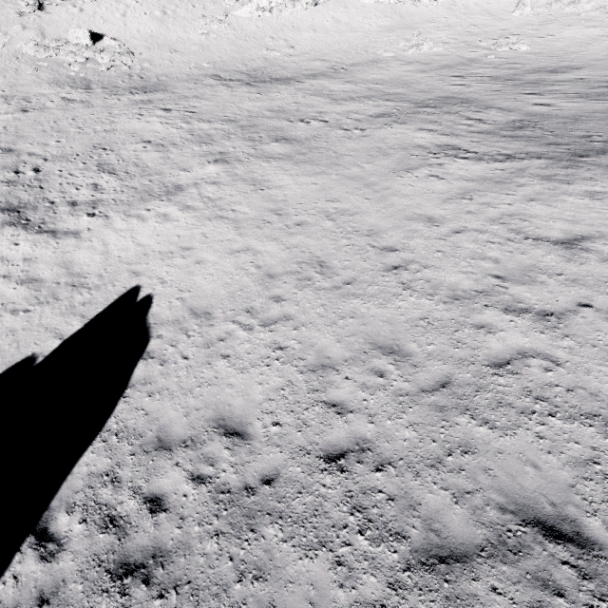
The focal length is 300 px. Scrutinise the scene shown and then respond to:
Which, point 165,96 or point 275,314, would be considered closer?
point 275,314

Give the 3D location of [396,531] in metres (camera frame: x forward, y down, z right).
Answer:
(5.03, 3.76, 1.53)

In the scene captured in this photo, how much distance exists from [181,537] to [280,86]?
30866 mm

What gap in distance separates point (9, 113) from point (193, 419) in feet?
101

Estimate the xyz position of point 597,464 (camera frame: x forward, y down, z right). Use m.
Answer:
(5.13, 2.70, 4.94)

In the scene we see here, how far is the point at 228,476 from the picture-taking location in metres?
6.27

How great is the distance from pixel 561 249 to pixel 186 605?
1205 centimetres

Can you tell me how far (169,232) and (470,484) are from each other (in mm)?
13343

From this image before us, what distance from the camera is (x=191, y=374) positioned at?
8.20m

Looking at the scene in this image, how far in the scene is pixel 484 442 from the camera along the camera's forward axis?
18.8 ft

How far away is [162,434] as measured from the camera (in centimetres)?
712

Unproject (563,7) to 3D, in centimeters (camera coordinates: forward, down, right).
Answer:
(3219, -3143, 2751)

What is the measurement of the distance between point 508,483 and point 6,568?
9.26 meters

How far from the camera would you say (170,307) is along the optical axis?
10.3 m

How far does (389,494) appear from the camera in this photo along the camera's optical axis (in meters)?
5.43

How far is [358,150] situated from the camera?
1599 centimetres

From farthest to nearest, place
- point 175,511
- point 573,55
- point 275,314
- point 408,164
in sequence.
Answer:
point 573,55 > point 408,164 > point 275,314 > point 175,511

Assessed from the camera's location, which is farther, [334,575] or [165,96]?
[165,96]

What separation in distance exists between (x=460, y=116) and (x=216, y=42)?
31723 millimetres

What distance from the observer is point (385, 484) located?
556 centimetres

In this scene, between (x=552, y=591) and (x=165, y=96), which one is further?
(x=165, y=96)

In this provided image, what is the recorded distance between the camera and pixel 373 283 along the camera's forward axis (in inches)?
370

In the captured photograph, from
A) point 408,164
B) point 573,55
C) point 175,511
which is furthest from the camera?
point 573,55
